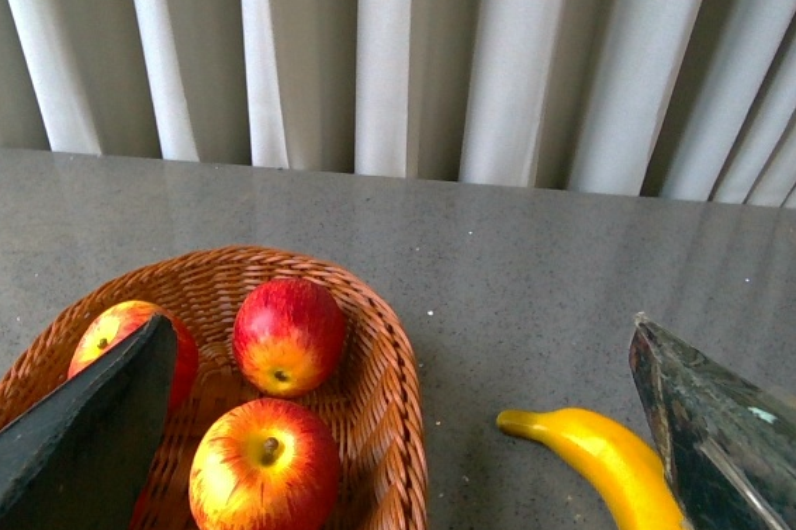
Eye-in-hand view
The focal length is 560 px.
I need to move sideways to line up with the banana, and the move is 5.6 inches to the right.
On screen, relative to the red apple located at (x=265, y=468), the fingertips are higher.
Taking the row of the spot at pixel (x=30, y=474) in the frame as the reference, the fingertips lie above it.
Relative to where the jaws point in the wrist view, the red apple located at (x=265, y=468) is 6.2 inches down.
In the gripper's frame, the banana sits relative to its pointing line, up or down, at 8.4 inches down.
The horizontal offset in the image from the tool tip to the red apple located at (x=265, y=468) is 1.8 inches to the left.
